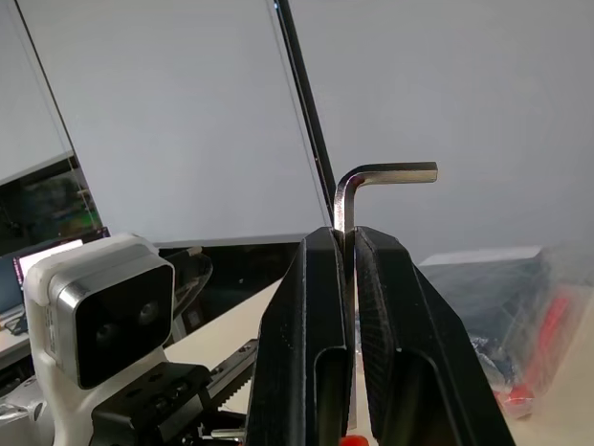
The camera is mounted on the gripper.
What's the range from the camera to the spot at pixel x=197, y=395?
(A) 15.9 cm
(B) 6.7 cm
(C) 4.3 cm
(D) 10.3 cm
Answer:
A
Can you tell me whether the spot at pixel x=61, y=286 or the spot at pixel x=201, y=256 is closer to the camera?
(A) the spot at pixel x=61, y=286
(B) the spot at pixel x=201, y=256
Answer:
A
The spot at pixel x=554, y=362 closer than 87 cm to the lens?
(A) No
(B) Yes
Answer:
B
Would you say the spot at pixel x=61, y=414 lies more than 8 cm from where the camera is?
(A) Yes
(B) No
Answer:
A
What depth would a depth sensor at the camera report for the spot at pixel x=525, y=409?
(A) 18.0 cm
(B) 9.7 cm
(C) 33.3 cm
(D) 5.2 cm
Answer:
C
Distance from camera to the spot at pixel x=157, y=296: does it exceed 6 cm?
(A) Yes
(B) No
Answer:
A
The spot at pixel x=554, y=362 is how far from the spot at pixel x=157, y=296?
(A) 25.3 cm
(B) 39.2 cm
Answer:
B
